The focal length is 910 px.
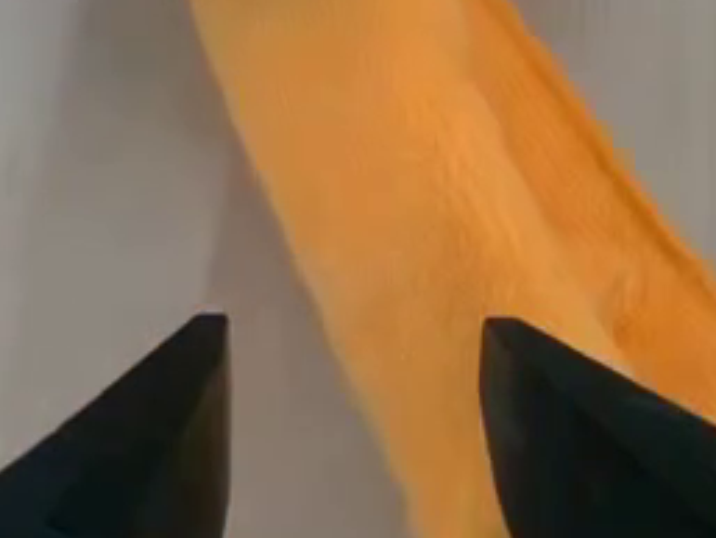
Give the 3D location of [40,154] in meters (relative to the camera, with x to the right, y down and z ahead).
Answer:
(-0.081, -0.029, 0.220)

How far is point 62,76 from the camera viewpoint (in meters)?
0.225

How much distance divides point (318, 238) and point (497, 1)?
7.1 centimetres

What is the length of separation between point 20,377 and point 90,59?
0.083m

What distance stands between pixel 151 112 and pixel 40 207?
0.036m

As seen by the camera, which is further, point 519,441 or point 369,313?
point 369,313

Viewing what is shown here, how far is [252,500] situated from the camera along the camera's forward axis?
189 millimetres

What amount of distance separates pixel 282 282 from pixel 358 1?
6.3 centimetres

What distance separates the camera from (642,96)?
202 mm

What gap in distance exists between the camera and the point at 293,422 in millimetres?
192

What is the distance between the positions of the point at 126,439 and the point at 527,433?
3.9 cm

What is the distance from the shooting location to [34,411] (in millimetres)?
201

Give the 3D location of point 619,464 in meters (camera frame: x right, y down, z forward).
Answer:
(0.020, 0.015, 0.072)

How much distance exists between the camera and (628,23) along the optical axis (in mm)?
207

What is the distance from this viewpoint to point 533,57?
0.204 m

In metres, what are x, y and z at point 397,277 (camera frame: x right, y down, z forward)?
(0.007, 0.001, 0.179)

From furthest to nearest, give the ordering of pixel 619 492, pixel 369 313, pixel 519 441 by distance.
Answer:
pixel 369 313 → pixel 519 441 → pixel 619 492

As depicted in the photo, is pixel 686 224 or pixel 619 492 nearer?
pixel 619 492

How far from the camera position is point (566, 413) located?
8.1cm

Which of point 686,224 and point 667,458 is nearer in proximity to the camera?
point 667,458

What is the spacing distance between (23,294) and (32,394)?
25 mm

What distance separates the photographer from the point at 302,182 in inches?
7.49

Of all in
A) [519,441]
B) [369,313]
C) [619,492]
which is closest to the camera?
[619,492]
